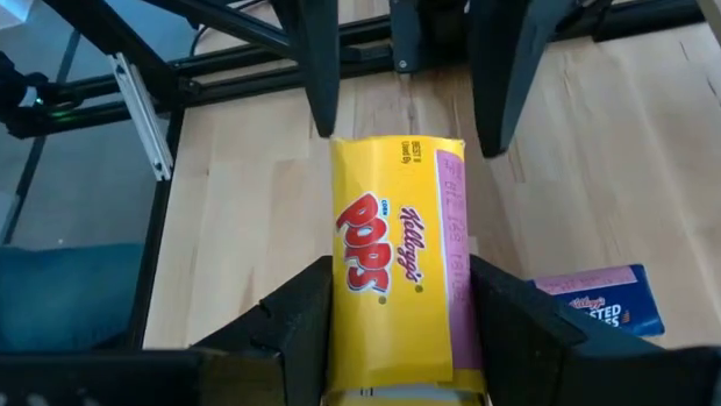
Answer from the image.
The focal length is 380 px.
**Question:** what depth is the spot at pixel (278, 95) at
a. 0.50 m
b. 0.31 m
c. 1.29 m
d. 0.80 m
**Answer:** a.

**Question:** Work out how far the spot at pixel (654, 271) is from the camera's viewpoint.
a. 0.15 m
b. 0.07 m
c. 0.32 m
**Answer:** c.

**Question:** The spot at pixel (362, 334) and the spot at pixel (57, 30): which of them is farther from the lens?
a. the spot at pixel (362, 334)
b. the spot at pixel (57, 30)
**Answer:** b.

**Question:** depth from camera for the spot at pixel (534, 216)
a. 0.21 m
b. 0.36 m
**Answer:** b.

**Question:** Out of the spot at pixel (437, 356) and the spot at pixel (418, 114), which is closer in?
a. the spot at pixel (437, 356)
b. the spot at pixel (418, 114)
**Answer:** a.

